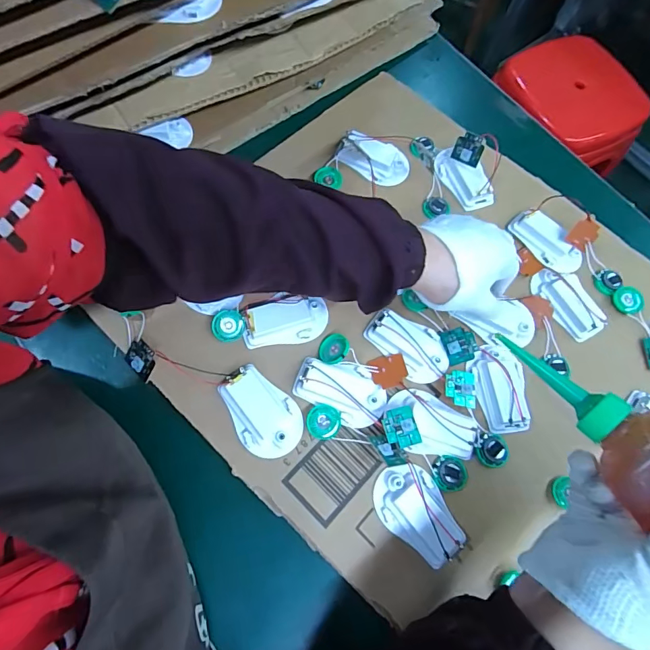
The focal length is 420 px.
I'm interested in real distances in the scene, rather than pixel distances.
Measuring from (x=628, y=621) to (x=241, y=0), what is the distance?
503mm

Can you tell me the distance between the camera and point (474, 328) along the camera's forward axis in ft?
1.299

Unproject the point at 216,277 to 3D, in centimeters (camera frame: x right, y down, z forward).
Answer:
(-6.8, -3.0, 26.3)

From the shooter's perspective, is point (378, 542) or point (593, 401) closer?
point (593, 401)

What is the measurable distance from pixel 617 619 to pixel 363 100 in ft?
1.655

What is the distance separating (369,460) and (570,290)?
25.4cm

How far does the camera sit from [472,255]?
0.318 metres

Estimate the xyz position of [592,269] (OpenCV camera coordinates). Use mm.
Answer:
(274, -57, 428)

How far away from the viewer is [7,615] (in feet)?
0.537

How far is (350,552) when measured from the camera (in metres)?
0.327

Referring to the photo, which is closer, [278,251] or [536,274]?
[278,251]

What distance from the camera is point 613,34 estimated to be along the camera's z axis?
4.673 ft

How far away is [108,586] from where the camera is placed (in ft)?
0.631

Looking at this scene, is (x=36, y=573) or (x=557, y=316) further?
(x=557, y=316)

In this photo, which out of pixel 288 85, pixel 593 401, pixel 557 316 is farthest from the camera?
pixel 288 85

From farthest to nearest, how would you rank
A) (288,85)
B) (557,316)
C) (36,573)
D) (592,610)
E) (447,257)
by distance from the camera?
1. (288,85)
2. (557,316)
3. (447,257)
4. (592,610)
5. (36,573)

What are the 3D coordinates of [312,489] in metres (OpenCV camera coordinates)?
(-0.010, 0.134, 0.342)

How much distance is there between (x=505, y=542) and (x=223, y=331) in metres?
0.291

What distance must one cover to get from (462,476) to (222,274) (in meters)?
0.252

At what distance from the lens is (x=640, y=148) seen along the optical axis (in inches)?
49.76

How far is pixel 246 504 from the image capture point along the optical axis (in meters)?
0.336

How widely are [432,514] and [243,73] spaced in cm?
43.9

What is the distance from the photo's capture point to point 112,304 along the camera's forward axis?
0.270 metres
